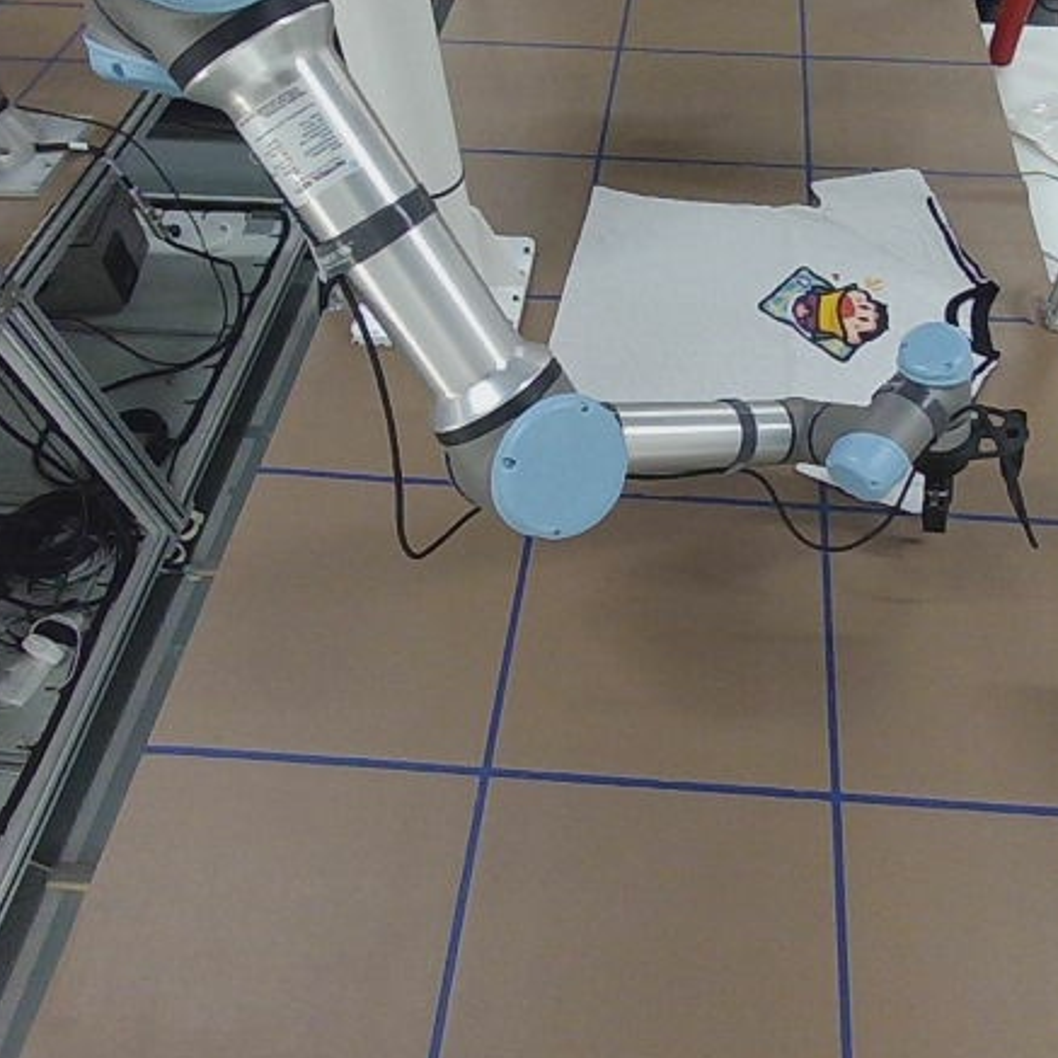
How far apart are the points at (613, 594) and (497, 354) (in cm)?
53.0
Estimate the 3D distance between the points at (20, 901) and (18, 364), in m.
1.03
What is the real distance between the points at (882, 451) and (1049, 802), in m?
0.45
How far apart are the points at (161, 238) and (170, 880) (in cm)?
229.5
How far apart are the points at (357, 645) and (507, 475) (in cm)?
55.0
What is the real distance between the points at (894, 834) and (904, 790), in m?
0.05
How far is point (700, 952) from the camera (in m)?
0.91
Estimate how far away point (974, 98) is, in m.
1.85
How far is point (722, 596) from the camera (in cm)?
115.4
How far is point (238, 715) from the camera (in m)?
1.06
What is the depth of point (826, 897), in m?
0.95
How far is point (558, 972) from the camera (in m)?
0.90
